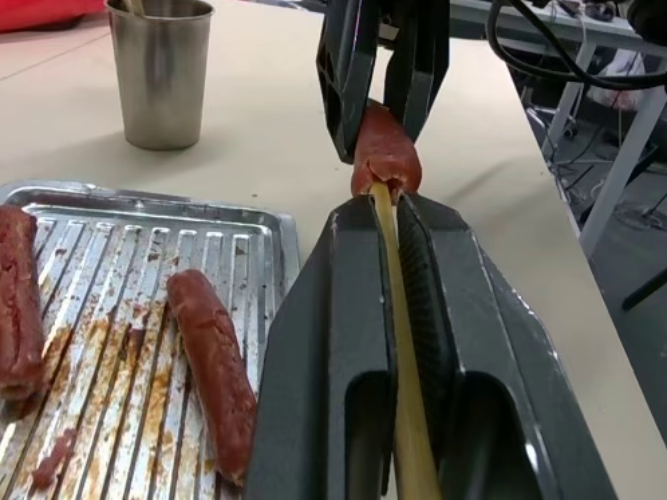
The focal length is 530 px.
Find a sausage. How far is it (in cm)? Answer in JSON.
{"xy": [217, 365], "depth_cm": 18.0}
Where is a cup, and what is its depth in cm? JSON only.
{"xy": [160, 47], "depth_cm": 31.9}
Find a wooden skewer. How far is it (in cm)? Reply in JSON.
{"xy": [417, 467], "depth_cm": 6.2}
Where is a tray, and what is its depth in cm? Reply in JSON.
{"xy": [110, 245], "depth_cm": 24.4}
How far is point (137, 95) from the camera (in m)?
0.33
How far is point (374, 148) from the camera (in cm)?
13.0
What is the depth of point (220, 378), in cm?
17.6
